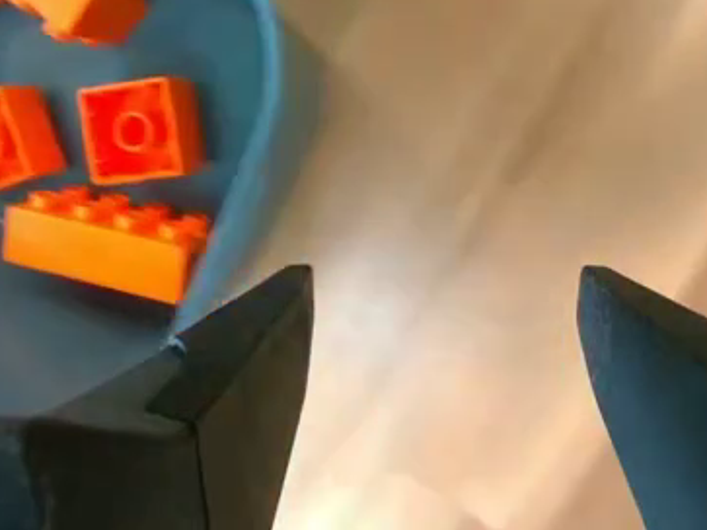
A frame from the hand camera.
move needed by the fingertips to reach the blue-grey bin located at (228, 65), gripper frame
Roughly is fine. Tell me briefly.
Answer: Shift 3 inches left, 1 inch up and 5 inches forward.
